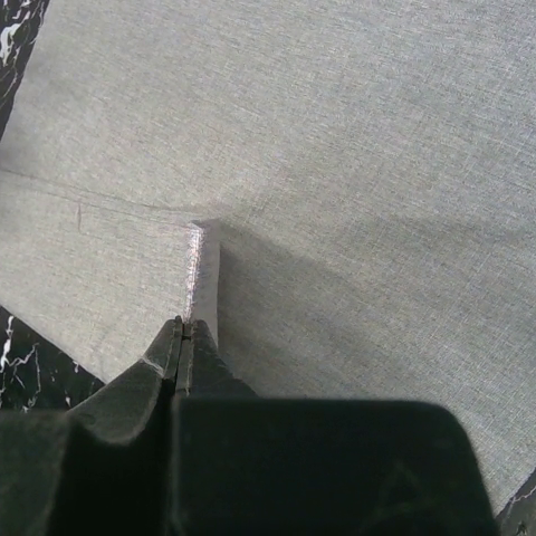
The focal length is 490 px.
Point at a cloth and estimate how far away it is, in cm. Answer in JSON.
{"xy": [94, 262], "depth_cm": 40.4}
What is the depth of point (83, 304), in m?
0.41
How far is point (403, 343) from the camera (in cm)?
26.4
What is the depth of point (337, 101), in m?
0.29
